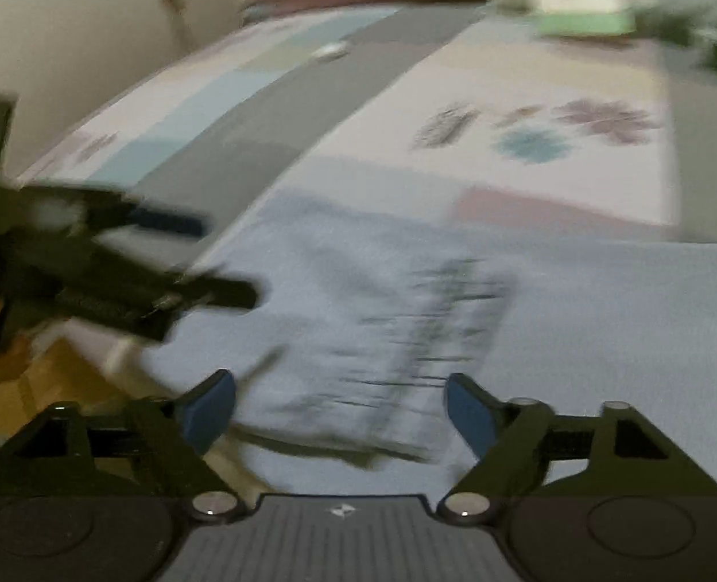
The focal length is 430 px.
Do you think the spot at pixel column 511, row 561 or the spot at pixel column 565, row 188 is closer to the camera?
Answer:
The spot at pixel column 511, row 561.
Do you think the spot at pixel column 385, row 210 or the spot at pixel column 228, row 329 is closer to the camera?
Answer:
The spot at pixel column 228, row 329.
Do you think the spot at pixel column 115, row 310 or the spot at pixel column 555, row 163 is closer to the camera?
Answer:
The spot at pixel column 115, row 310.
